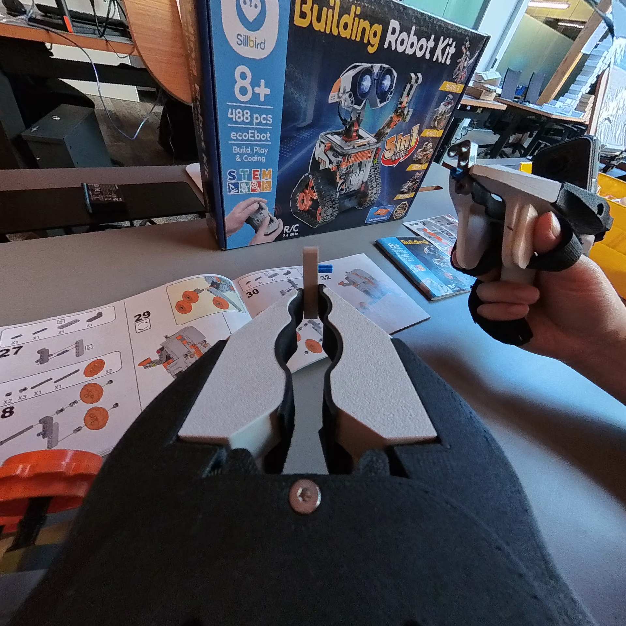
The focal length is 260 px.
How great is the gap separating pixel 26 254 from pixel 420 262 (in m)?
0.44

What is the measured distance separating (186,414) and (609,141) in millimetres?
1525

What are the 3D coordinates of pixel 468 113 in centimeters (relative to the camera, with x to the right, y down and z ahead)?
(138.9, -177.9, 234.4)

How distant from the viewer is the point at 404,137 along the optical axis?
32.9cm

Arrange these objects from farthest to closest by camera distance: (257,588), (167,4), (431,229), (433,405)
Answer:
(431,229), (167,4), (433,405), (257,588)

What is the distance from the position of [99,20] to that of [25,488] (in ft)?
5.97

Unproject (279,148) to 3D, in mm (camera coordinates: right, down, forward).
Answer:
(-33, -163, 260)

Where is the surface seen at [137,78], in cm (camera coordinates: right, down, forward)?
(-73.9, -98.7, 110.3)

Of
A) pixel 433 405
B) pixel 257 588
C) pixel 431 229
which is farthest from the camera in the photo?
pixel 431 229

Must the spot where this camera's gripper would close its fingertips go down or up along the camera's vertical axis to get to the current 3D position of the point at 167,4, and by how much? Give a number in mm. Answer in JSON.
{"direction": "up", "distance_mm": 256}

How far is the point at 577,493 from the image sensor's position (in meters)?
0.19

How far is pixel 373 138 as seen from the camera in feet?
1.00

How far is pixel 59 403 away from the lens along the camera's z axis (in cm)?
16.9

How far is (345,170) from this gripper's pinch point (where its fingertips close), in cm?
23.2

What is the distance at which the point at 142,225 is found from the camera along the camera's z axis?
1.085 ft

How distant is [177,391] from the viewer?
76 millimetres

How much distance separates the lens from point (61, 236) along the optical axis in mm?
278

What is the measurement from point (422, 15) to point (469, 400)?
35.5cm

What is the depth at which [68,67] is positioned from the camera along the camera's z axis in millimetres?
994

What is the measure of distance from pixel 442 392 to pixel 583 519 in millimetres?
216

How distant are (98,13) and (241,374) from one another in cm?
183.2

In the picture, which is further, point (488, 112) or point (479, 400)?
point (488, 112)

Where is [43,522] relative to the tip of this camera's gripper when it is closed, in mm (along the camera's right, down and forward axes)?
(-97, 90, -58)

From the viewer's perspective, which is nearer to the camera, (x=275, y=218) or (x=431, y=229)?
(x=275, y=218)

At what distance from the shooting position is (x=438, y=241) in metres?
0.42

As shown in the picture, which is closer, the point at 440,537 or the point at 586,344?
the point at 440,537

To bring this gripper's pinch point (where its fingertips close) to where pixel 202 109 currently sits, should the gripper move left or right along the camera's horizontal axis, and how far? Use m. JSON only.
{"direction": "left", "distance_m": 0.090}
